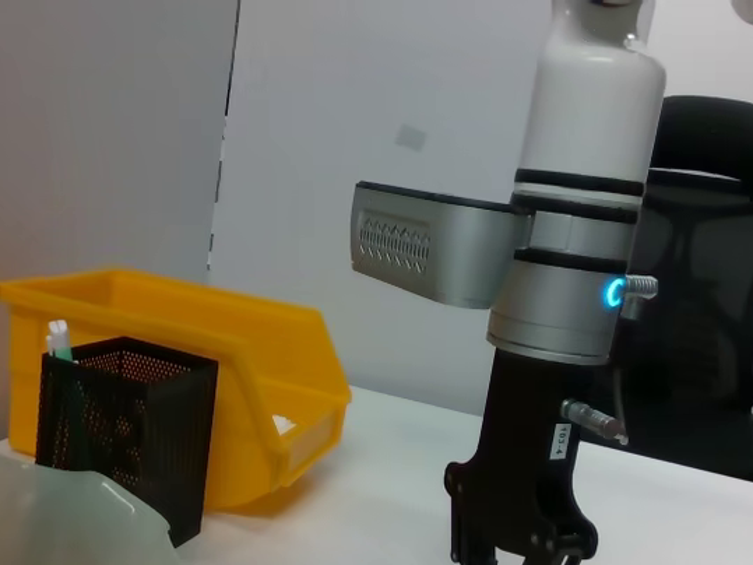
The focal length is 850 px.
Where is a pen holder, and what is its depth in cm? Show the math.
Position in the image: (125, 409)
Edge pixels: (39, 429), (208, 448)
Size in pixels = √((208 − 39)² + (448 − 429)²) = 170 px
Actual size ≈ 9.5 cm
Distance = focal length × actual size / size in pixels = 850 × 9.5 / 170 = 47.5 cm
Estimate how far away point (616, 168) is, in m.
0.35
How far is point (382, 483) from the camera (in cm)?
63.7
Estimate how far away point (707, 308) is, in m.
2.14
